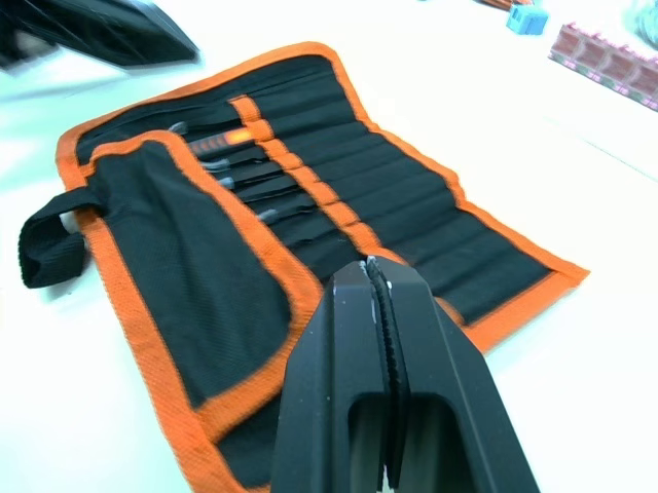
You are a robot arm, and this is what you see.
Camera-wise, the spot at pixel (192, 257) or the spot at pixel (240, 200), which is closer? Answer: spot at pixel (192, 257)
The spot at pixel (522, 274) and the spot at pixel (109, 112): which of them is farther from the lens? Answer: spot at pixel (109, 112)
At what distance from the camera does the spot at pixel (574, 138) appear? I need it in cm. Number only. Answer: 25.1
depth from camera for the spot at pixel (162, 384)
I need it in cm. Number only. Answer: 11.9
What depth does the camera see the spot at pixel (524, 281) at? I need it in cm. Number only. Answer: 16.1
